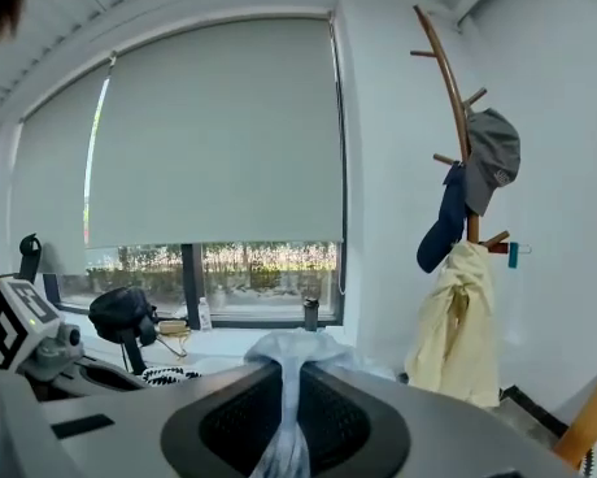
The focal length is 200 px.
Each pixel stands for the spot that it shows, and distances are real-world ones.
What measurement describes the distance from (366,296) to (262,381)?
0.85 metres

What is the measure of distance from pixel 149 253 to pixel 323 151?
1243 mm

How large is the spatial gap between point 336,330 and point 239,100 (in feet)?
4.72

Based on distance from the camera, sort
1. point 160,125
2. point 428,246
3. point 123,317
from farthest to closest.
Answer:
point 160,125, point 123,317, point 428,246

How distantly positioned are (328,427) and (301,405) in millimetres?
25

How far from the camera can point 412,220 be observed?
852mm

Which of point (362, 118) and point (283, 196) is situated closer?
point (362, 118)

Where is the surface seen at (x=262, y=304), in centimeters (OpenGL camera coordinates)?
(-22.6, -41.0, -117.8)

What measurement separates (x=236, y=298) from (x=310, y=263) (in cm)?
51.6

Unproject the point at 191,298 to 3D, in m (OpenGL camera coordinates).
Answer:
(-0.633, -0.334, -1.031)

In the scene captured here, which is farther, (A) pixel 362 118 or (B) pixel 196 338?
(B) pixel 196 338

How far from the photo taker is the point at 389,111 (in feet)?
2.78

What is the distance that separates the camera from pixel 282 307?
3.890 ft

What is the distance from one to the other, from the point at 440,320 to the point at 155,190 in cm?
138.0

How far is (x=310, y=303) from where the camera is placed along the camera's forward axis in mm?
1048

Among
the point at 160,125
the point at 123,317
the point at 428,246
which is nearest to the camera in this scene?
the point at 428,246

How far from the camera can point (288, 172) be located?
1030mm

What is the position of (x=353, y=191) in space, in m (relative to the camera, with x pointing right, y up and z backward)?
(0.275, 0.241, -0.973)

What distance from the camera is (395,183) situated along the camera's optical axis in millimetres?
846

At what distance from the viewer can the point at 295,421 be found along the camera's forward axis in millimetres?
83

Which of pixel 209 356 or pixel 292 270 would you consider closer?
pixel 209 356

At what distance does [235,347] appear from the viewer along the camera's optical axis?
89.0 cm

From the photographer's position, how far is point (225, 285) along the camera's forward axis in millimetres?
1156
